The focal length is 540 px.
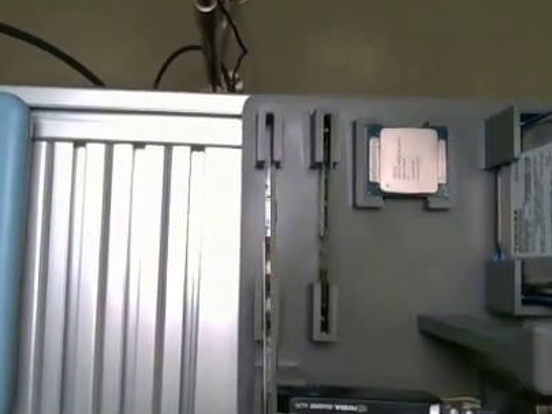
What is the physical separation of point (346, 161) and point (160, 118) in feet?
0.421

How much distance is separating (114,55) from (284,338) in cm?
105.1

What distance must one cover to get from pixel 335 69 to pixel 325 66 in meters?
0.023

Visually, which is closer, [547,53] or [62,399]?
[62,399]

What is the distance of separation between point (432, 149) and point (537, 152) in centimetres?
6.1

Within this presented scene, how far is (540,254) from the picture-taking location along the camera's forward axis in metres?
0.313

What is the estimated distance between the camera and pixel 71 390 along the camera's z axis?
1.107 feet

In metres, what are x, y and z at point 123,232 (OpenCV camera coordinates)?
(-0.102, 0.017, 0.353)

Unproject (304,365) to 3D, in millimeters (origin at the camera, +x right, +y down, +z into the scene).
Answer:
(18, 103, 345)

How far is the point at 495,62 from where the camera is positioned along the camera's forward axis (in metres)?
1.308

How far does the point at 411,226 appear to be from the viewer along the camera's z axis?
36.2 centimetres

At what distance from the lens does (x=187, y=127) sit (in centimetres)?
36.6

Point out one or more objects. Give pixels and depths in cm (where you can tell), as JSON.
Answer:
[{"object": "ram", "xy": [269, 264]}, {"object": "gray holder", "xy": [396, 305], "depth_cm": 35.6}]

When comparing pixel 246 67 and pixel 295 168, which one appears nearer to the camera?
pixel 295 168

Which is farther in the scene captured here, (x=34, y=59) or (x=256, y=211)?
(x=34, y=59)

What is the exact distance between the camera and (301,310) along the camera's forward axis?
0.348 meters

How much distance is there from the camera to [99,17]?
1.233 m

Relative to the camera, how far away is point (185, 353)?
1.141 feet
